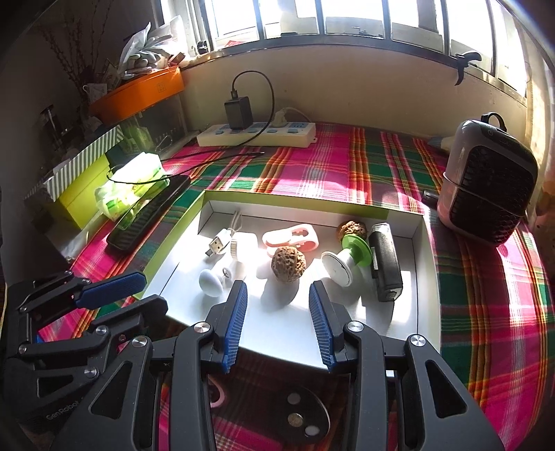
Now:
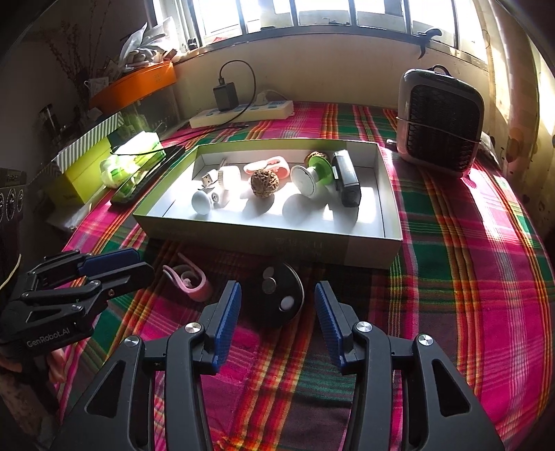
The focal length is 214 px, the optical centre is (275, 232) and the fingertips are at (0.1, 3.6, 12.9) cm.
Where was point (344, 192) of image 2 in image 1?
[384, 288]
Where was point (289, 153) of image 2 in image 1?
[318, 216]
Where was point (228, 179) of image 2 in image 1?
[242, 250]
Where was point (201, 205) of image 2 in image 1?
[210, 289]
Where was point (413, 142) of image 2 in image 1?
[458, 209]
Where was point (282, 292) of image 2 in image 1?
[307, 422]
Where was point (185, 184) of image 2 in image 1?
[190, 240]
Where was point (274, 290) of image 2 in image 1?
[301, 424]
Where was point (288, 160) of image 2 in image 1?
[317, 225]
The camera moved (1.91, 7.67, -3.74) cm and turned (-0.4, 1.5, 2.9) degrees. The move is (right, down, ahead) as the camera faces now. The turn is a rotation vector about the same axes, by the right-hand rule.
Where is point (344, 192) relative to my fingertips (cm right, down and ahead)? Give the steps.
In image 1: (384, 288)
Lens distortion: too large to triangulate
Depth by eye ≈ 18.3 cm
Right of the camera ≈ 6.2 cm
Down from the camera ≈ -3.7 cm
Offset = (right, down, depth) - fingertips = (6.2, -3.7, 18.3) - (0.1, 3.6, 12.9) = (6.1, -7.3, 5.4) cm
Would closing now pinch that exact spot? no
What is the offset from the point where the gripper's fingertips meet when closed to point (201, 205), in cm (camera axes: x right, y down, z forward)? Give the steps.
In image 1: (210, 289)
Lens distortion: small
Without the rotation = (210, 289) rotated by (0.4, -1.5, -2.9) degrees = (207, 291)
Disparity in y = 291 - 205 = 86 px
Pixels from centre = 291 - 232 = 59 px
Depth = (focal length · move down - pixels from centre · move ahead) / disparity = (214 · 7.67 - 59 · (-3.74)) / 86 = (1641.38 - (-220.66)) / 86 = 1862.04 / 86 = 21.7 cm
Right of the camera ≈ -7.9 cm
Down from the camera ≈ -2.9 cm
Offset = (right, down, depth) - fingertips = (-7.9, -2.9, 21.7) - (0.1, 3.6, 12.9) = (-8.0, -6.5, 8.8) cm
Would closing now pinch that exact spot? no
